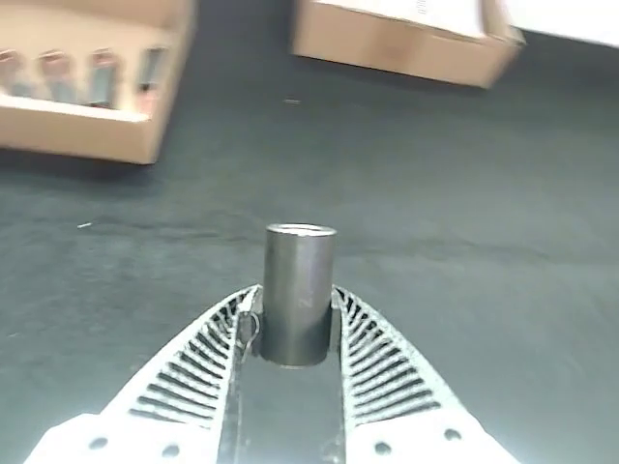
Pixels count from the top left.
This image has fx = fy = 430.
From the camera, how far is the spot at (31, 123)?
26.2 centimetres
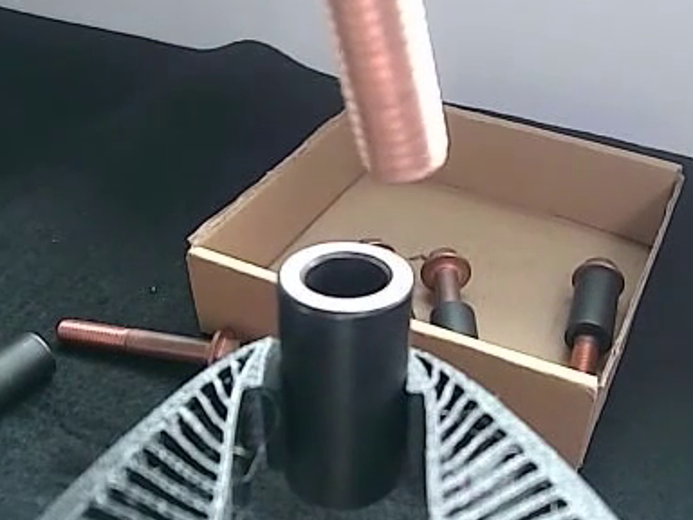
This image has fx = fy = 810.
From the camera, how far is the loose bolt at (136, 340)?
31.2 centimetres
